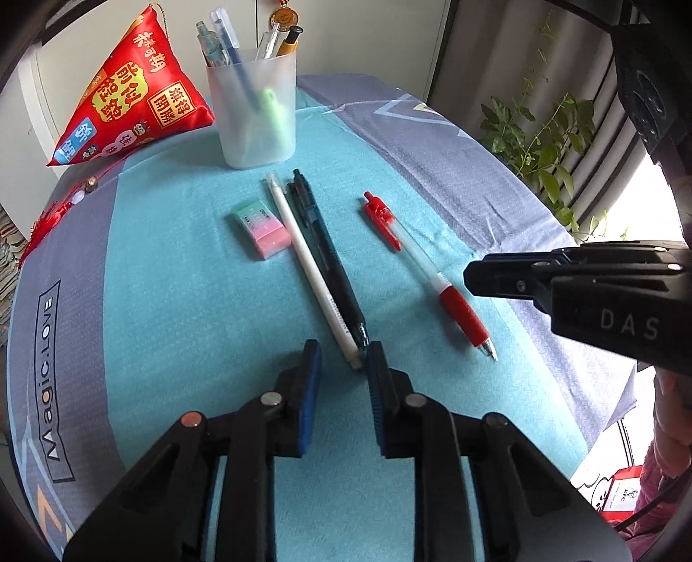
So how far is point (350,59) from point (272,345)?
[A] 0.265 m
[B] 0.437 m
[C] 0.722 m
Answer: [C] 0.722 m
Checking: how far is point (391,332) from point (417,149)?
[A] 0.193 m
[B] 0.278 m
[C] 0.135 m
Answer: [A] 0.193 m
What's the length of the vector from point (424,293) to point (251,186)?
[A] 0.083 m
[B] 0.026 m
[C] 0.148 m
[D] 0.046 m
Answer: [C] 0.148 m
Depth estimate for point (452,135), please.
[A] 0.526 m
[B] 0.263 m
[C] 0.132 m
Answer: [B] 0.263 m
What is the depth separation between point (272,345) and point (350,59), the farther of the two?
[A] 0.226 m
[B] 0.133 m
[C] 0.384 m
[D] 0.079 m
Answer: [C] 0.384 m
Work out how far point (417,149) is from the camera's viewpoint.
[A] 0.235 m
[B] 0.162 m
[C] 0.342 m
[D] 0.111 m
Answer: [A] 0.235 m
Estimate depth: point (391,332).
[A] 0.277 m
[B] 0.569 m
[C] 0.135 m
Answer: [C] 0.135 m
